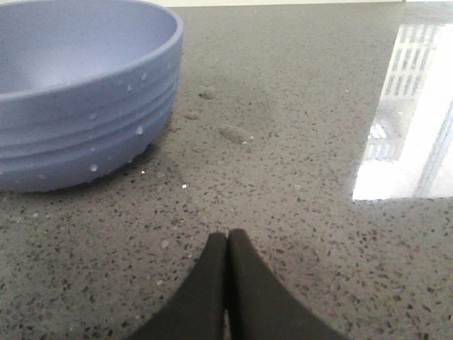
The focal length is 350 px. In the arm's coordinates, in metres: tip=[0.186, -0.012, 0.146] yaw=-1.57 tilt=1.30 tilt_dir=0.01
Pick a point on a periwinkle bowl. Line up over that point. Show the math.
Periwinkle bowl: pixel (77, 93)
Going straight down, the gripper lands at: (234, 308)
Offset right in the image ≈ -0.052 m
Offset up in the image ≈ 0.040 m
Image right, in the arm's axes = (cos(yaw), sin(yaw)) = (cos(-1.57), sin(-1.57)) = (0.001, -1.000)
Image up, in the arm's axes = (-sin(yaw), cos(yaw)) = (1.000, 0.001)
Move = offset right × image right + offset up × image up = -0.052 × (0.001, -1.000) + 0.040 × (1.000, 0.001) = (0.040, 0.052) m
Target = tip + move = (0.186, -0.012) + (0.040, 0.052) = (0.226, 0.040) m
Distance to move = √(0.040² + 0.052²) = 0.066 m
Lined up before moving (within 0.02 m)? 0.066 ≥ 0.02, so no
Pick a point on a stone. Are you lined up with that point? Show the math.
Stone: pixel (236, 133)
Going straight down, the gripper lands at: (234, 308)
Offset right in the image ≈ 0.004 m
Offset up in the image ≈ 0.125 m
Image right, in the arm's axes = (cos(yaw), sin(yaw)) = (cos(-1.57), sin(-1.57)) = (0.001, -1.000)
Image up, in the arm's axes = (-sin(yaw), cos(yaw)) = (1.000, 0.001)
Move = offset right × image right + offset up × image up = 0.004 × (0.001, -1.000) + 0.125 × (1.000, 0.001) = (0.125, -0.004) m
Target = tip + move = (0.186, -0.012) + (0.125, -0.004) = (0.311, -0.016) m
Distance to move = √(0.125² + (-0.004)²) = 0.125 m
Lined up (within 0.02 m)? 0.125 ≥ 0.02, so no
